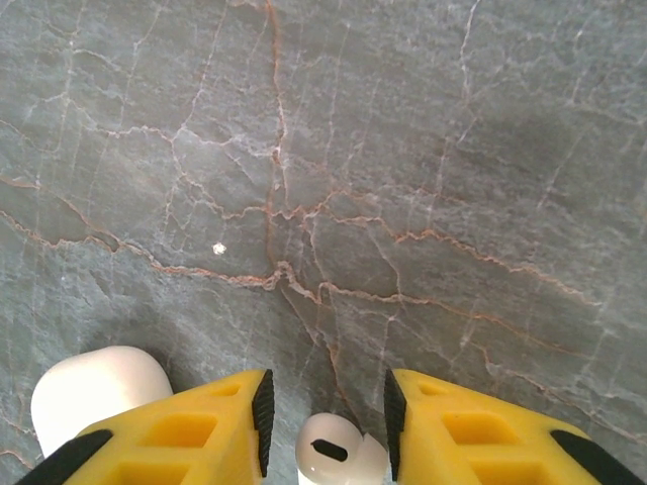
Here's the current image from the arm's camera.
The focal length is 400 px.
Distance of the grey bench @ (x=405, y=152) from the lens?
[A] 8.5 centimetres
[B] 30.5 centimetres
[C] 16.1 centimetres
[A] 8.5 centimetres
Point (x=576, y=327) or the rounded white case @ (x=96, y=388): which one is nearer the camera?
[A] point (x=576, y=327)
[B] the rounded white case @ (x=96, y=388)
[A] point (x=576, y=327)
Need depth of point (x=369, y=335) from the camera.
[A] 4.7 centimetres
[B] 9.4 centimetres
[B] 9.4 centimetres
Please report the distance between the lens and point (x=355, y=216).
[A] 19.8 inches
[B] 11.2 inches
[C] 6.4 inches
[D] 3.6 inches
[D] 3.6 inches
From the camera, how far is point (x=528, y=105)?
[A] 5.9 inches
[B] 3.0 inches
[B] 3.0 inches
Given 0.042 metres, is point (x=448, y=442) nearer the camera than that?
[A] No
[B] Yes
[A] No
